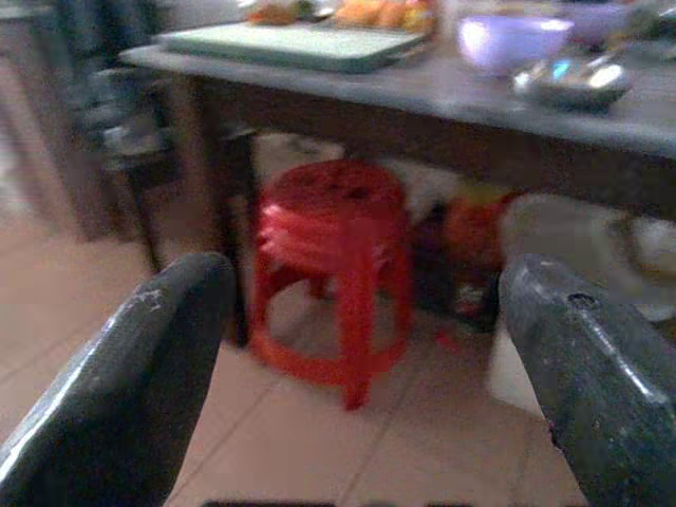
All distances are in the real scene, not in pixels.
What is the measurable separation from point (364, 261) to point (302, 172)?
9.05 inches

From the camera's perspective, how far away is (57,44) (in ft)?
3.38

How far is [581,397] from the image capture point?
2.70 inches

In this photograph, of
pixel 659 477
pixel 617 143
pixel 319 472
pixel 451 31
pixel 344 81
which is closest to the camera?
pixel 659 477

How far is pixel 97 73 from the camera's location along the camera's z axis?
95.5 centimetres

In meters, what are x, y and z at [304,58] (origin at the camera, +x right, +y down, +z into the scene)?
(-0.047, -0.261, 0.580)

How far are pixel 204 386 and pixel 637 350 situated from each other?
72mm

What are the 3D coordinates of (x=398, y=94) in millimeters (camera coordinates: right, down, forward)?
(68, -181, 493)

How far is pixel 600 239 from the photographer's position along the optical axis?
98.1 cm

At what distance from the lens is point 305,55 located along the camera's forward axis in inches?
22.74

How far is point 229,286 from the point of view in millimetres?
95

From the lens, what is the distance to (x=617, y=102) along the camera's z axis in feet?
1.61

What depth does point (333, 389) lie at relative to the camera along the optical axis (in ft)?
3.29

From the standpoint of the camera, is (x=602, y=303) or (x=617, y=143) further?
(x=617, y=143)

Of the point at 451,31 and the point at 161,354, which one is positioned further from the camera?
the point at 451,31

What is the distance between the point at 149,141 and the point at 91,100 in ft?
0.49

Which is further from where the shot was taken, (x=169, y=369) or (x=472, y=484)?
(x=472, y=484)

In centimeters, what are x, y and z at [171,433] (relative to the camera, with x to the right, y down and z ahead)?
(-2.7, 2.9, 6.8)

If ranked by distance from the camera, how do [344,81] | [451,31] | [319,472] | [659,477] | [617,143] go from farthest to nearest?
[319,472]
[451,31]
[344,81]
[617,143]
[659,477]

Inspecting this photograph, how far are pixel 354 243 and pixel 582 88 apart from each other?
435 millimetres

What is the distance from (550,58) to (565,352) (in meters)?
0.57

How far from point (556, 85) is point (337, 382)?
2.231ft

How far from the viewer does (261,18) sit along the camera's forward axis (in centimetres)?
79.4
